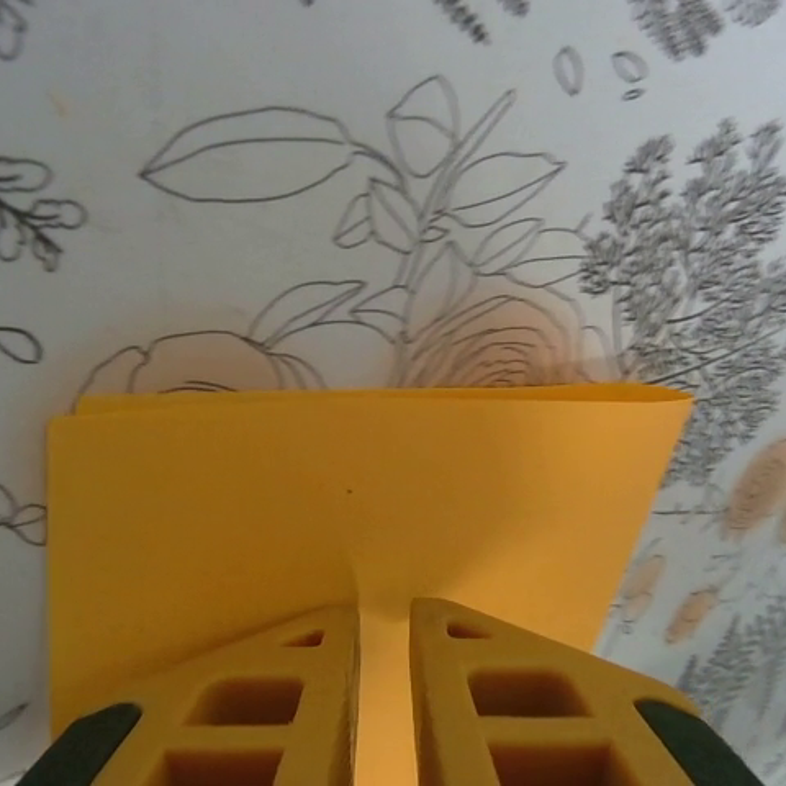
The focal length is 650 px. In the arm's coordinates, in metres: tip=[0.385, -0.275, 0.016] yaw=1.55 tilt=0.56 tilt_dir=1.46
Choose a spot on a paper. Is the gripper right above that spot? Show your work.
Paper: pixel (346, 490)
Spot straight below the gripper: (367, 610)
Gap right in the picture ≈ -0.004 m
Gap up in the picture ≈ 0.026 m
Picture right, in the arm's axes = (cos(yaw), sin(yaw)) = (cos(1.55), sin(1.55)) = (0.021, 1.000)
Picture up, in the arm's axes = (-sin(yaw), cos(yaw)) = (-1.000, 0.021)
Move = gap right × picture right + gap up × picture up = -0.004 × (0.021, 1.000) + 0.026 × (-1.000, 0.021) = (-0.026, -0.003) m
Goal = tip + move = (0.385, -0.275) + (-0.026, -0.003) = (0.359, -0.278) m
Length of the move = √((-0.026)² + (-0.003)²) = 0.026 m
Lined up (within 0.02 m)? 0.026 ≥ 0.02, so no
